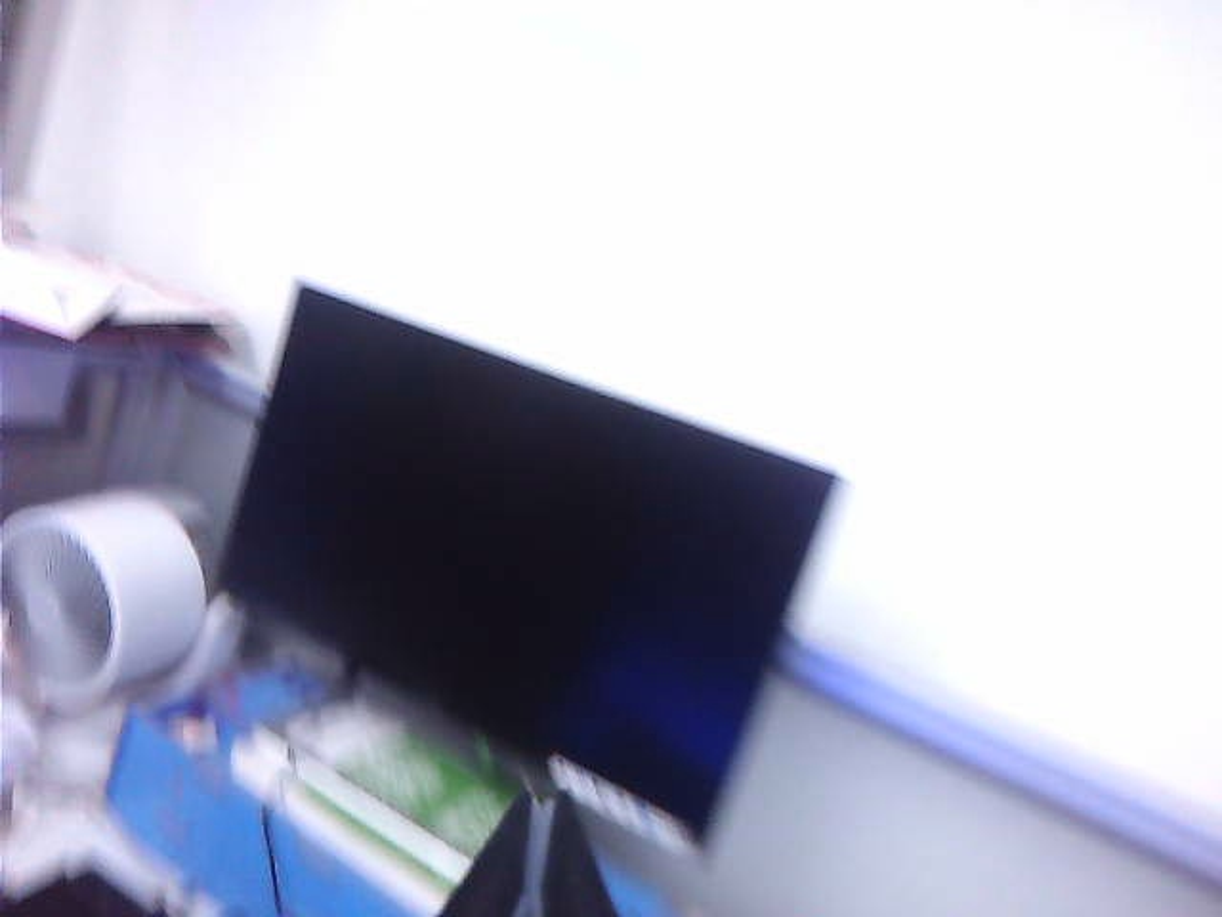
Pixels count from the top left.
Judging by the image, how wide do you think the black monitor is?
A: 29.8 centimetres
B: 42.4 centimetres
A: 29.8 centimetres
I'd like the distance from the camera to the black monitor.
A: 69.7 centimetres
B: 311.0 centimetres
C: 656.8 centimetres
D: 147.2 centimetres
A: 69.7 centimetres
